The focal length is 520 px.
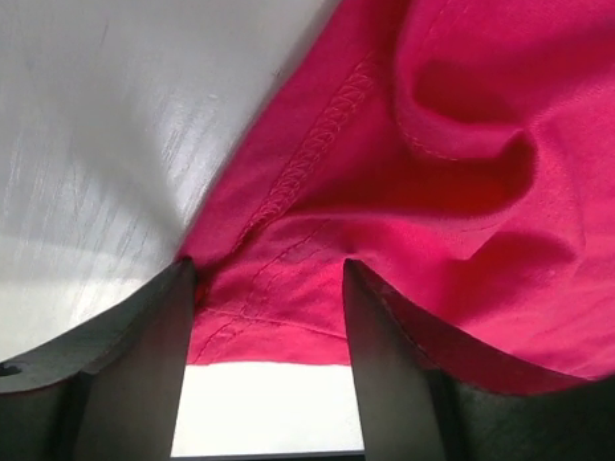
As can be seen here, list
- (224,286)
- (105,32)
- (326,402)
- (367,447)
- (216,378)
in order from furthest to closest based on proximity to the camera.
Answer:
(326,402) > (216,378) > (224,286) > (367,447) > (105,32)

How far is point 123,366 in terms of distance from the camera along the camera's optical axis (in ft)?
0.262

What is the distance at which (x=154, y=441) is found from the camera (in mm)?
101

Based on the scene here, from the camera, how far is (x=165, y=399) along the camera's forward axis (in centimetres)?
11.0

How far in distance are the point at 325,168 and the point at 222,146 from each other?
26mm

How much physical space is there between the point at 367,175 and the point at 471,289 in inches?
2.52

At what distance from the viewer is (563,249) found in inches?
6.16

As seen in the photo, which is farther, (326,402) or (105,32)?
(326,402)

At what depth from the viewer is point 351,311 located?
0.135 meters

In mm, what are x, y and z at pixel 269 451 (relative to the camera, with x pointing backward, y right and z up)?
(-291, -21, -122)

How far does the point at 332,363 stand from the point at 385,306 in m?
0.107

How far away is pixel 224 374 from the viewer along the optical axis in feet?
0.664

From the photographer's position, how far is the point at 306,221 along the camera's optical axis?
0.137 meters

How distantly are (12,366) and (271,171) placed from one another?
6.9cm

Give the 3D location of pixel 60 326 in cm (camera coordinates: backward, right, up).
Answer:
(-15.4, -7.5, -2.9)

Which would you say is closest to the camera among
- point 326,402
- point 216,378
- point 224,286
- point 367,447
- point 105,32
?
point 105,32

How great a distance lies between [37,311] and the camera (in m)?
0.145

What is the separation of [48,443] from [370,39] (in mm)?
85

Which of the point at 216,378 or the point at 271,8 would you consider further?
the point at 216,378

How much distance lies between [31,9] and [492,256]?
5.43 inches

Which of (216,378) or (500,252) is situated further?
(216,378)

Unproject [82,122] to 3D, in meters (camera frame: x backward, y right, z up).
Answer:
(-0.100, -0.045, 0.022)

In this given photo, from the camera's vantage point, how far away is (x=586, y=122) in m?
0.134
